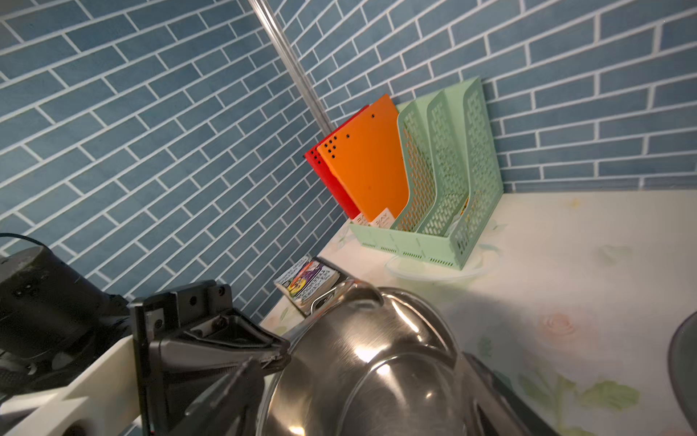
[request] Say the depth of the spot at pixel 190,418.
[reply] I'd estimate 0.064 metres.
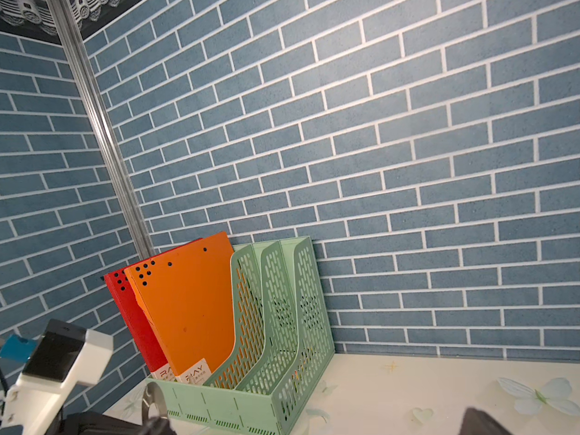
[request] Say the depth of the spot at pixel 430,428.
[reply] I'd estimate 0.464 metres.
